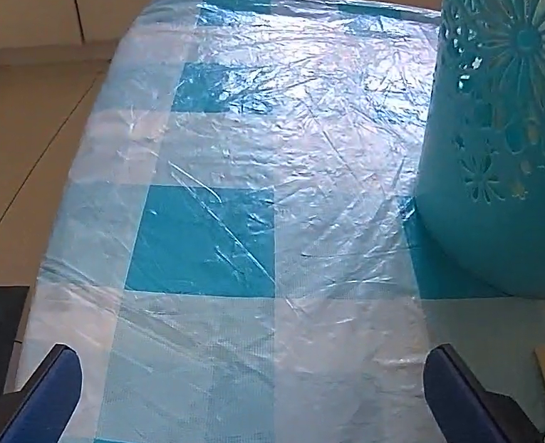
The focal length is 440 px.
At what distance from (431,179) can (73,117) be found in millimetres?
967

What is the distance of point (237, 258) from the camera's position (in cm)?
16.7

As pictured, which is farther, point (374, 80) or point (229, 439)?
point (374, 80)

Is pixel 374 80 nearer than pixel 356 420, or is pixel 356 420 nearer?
pixel 356 420

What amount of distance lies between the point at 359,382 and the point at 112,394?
0.080 metres

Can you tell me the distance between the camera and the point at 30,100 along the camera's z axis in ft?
3.277

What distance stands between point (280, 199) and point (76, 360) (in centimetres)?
10.9

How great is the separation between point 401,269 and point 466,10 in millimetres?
99

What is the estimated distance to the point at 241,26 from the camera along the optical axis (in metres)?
0.298

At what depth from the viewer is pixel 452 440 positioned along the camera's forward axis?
92 millimetres

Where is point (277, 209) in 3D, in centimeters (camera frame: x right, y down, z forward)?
(0.2, -0.5, 18.5)

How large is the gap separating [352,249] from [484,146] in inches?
2.62

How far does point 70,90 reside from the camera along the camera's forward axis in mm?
1022

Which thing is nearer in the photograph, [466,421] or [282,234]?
[466,421]

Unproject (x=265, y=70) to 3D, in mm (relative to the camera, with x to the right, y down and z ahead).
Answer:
(-4, -93, 259)

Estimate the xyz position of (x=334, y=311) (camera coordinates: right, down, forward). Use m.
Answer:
(0.022, 0.032, 0.153)

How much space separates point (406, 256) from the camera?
0.564ft

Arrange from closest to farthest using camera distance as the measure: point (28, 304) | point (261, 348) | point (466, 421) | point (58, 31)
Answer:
point (466, 421) < point (261, 348) < point (28, 304) < point (58, 31)

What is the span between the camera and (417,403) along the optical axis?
130 millimetres

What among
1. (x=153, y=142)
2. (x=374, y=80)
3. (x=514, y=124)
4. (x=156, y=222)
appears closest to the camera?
(x=514, y=124)

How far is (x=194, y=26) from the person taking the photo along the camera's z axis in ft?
0.974

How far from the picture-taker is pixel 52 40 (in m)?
1.054

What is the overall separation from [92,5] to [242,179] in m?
1.056
